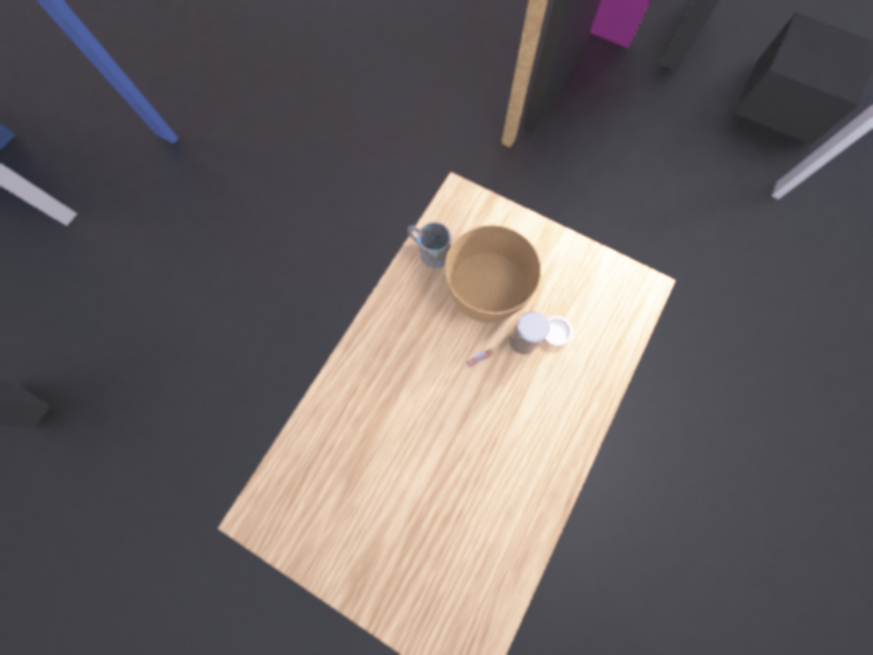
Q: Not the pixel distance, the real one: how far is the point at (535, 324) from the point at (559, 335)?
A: 144 mm.
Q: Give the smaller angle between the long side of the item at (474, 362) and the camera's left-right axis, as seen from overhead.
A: 27°.
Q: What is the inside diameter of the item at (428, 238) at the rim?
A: 68 mm.
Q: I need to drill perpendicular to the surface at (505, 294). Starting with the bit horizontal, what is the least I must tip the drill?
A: 90°.
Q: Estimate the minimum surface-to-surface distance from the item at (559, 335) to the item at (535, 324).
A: 12 mm.
